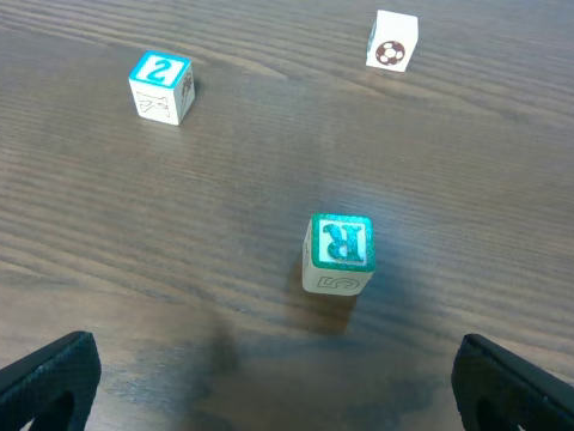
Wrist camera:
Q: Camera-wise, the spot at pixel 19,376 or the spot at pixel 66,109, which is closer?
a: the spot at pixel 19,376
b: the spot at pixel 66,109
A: a: the spot at pixel 19,376
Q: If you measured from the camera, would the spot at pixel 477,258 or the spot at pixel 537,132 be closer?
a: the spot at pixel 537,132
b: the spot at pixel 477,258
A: b: the spot at pixel 477,258
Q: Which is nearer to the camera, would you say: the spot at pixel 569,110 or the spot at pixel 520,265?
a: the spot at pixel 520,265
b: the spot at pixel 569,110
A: a: the spot at pixel 520,265
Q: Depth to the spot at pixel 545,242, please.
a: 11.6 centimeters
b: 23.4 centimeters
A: b: 23.4 centimeters
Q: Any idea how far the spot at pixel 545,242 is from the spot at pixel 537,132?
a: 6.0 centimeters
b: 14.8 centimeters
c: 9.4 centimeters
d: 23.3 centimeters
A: c: 9.4 centimeters
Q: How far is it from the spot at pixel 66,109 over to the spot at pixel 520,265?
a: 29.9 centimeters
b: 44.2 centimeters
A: a: 29.9 centimeters
